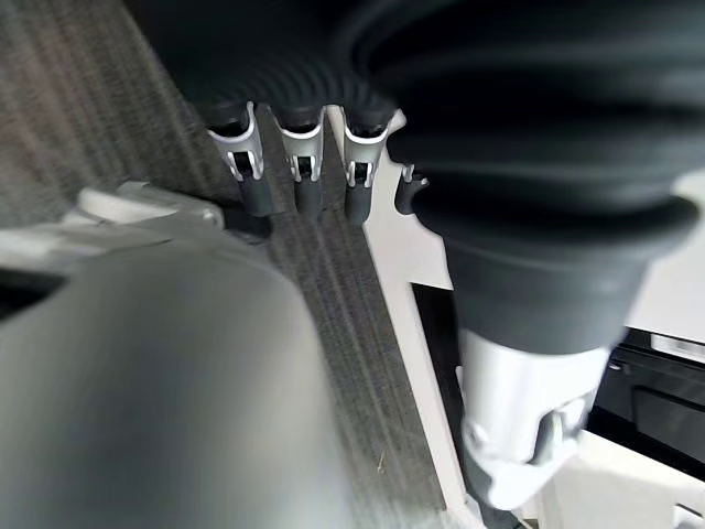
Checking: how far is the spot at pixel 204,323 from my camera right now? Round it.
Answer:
Roughly 14 cm.
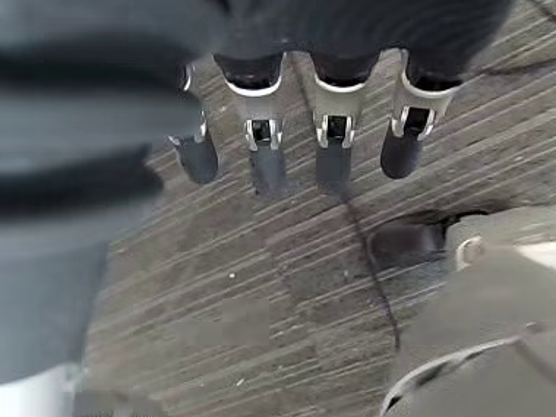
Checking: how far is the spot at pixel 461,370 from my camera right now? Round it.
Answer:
Roughly 17 cm.
